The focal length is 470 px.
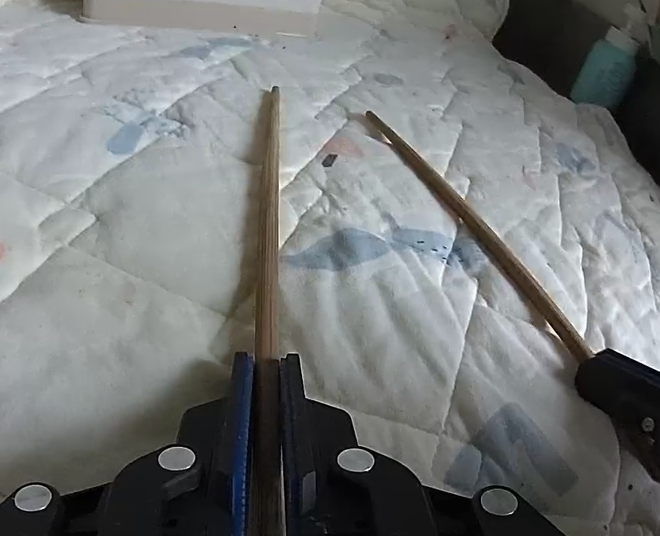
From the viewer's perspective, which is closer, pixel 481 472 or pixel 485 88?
pixel 481 472

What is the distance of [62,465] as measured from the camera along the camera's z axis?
91 mm

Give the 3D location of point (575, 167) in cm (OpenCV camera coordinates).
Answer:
(18.9, -7.4, 31.5)

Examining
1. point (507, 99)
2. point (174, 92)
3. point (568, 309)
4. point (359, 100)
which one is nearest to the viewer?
point (568, 309)

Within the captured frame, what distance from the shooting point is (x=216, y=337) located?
13.1cm

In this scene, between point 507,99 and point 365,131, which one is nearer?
point 365,131

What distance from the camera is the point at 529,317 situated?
7.04 inches

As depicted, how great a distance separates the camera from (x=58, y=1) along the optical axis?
0.945 feet

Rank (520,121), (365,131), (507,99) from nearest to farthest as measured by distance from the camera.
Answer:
(365,131) → (520,121) → (507,99)

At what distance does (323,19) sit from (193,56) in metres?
0.188

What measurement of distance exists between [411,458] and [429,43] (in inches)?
17.46

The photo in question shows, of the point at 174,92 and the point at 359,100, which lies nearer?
the point at 174,92

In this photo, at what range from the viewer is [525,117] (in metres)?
0.360

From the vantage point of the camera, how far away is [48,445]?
0.304ft

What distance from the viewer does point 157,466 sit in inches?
2.95

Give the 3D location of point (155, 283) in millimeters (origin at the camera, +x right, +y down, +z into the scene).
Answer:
(-53, 5, 137)

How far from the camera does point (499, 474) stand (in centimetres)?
12.5

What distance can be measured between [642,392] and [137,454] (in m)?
0.164

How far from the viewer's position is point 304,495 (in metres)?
0.074

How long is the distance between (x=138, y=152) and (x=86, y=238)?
5.6 cm

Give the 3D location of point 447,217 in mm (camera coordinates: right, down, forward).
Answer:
(54, -23, 210)

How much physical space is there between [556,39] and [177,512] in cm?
75.0

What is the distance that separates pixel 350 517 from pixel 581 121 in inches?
18.02
